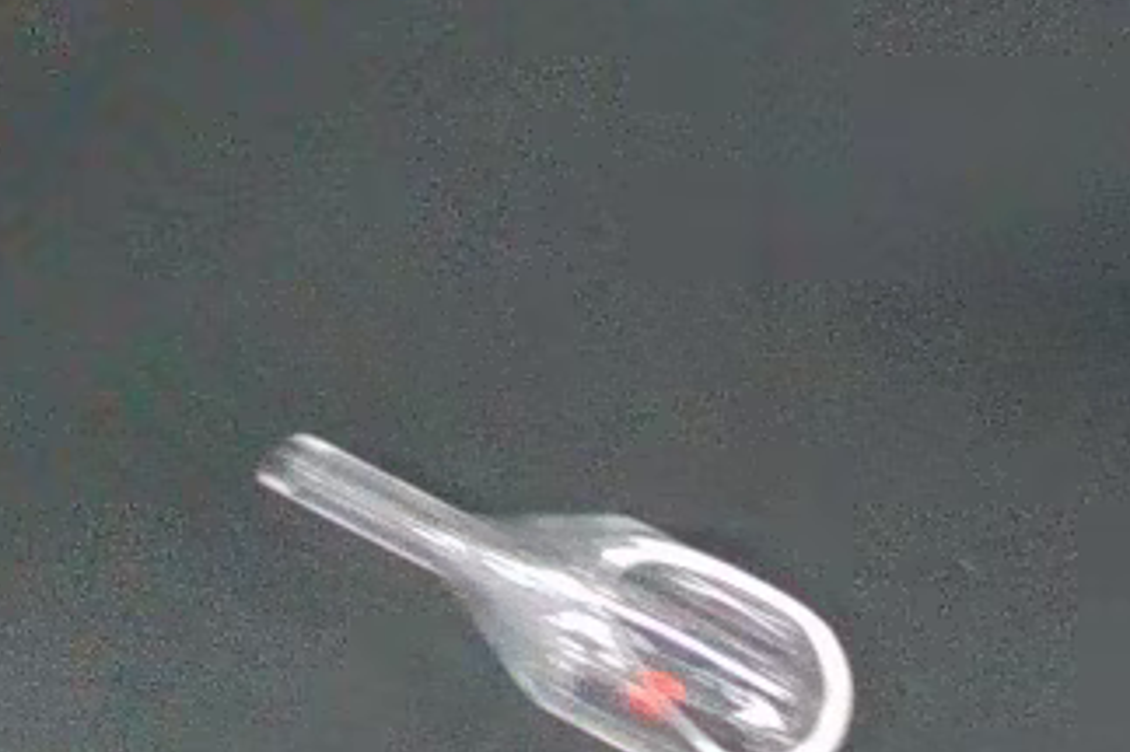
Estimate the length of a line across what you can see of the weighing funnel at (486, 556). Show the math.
Physical span ≈ 11.5 cm
Edges: (278, 445), (842, 746)
Span in pixels = √((842 − 278)² + (746 − 445)²) = 639 px
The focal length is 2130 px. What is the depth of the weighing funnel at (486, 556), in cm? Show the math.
Depth = focal length × physical span / span in pixels = 2130 × 11.5 / 639 = 38.3 cm
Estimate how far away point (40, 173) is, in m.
0.405
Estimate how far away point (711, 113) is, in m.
0.435
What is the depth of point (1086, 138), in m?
0.446
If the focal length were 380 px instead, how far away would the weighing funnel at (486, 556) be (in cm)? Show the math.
Depth = focal length × physical span / span in pixels = 380 × 11.5 / 639 = 6.8 cm
